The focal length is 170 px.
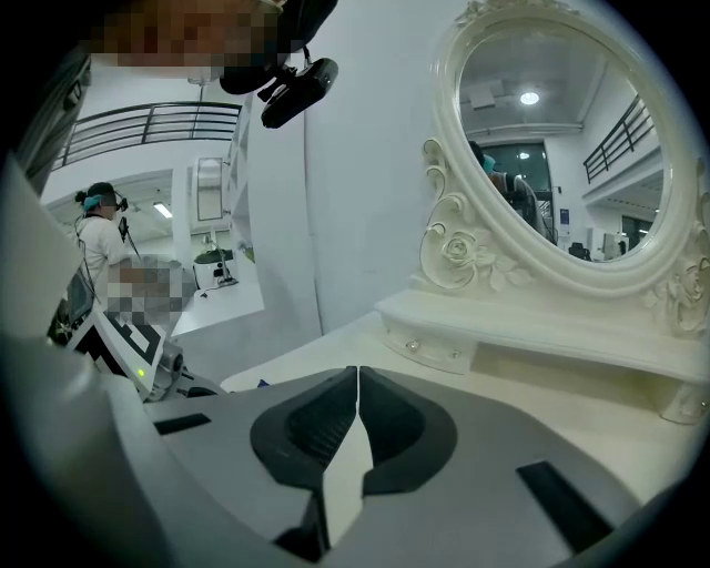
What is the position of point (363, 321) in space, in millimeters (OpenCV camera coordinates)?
(15, 95, 456)

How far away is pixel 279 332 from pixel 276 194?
573 millimetres

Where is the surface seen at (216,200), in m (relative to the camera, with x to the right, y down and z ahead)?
(-1.190, -0.733, 1.065)

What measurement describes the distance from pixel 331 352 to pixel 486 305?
0.319 metres

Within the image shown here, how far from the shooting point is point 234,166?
0.797 m

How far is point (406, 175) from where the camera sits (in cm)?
36.2

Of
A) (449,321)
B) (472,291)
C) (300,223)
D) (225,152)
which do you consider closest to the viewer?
(449,321)

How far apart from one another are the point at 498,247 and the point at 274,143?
2.723 ft

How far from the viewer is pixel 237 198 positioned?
701mm

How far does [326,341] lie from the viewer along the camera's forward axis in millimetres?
374

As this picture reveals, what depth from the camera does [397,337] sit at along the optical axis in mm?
293

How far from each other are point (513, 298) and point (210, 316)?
38.05 inches

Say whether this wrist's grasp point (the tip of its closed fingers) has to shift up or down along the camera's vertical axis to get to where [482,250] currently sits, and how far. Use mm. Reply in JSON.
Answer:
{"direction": "up", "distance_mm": 121}

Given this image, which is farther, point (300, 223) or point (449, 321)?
point (300, 223)

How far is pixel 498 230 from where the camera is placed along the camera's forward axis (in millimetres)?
224

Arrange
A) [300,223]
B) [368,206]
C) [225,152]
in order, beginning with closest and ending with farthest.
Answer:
[368,206] → [300,223] → [225,152]

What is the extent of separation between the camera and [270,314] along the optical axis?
63.8cm

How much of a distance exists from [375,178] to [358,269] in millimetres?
284

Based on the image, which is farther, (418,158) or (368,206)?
(368,206)

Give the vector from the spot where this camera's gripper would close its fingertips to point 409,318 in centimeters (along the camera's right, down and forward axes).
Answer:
(8.8, -0.3, 14.5)

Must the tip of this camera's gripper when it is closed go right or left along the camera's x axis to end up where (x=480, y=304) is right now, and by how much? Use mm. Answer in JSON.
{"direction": "right", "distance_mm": 237}

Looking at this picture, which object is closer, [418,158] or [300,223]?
[418,158]

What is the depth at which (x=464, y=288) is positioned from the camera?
29.8cm

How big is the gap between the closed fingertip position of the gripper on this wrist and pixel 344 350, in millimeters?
245

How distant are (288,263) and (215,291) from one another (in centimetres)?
84.6

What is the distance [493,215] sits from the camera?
0.223 metres

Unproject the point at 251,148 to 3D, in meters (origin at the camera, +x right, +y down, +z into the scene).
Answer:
(-0.408, -0.532, 0.463)
